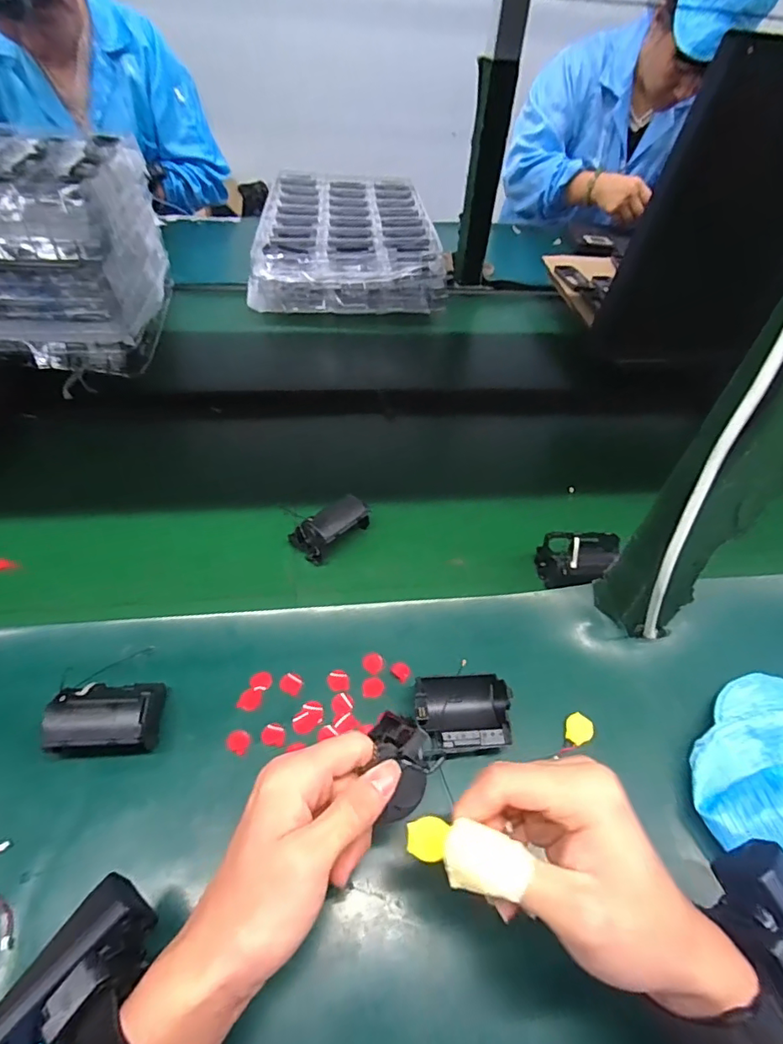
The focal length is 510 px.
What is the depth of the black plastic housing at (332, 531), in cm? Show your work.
Endpoints: (299, 551), (362, 501)
Physical size: about 7.9 cm
Size in pixels = sqrt((362 - 299)^2 + (551 - 501)^2) = 80 px
Distance from the camera = focal length * physical size / size in pixels = 510 * 7.9 / 80 = 50.4 cm
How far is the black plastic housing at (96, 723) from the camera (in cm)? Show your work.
Endpoints: (42, 718), (162, 718)
Physical size: about 8.4 cm
Size in pixels = 162 - 42 = 120 px
Distance from the camera = focal length * physical size / size in pixels = 510 * 8.4 / 120 = 35.7 cm
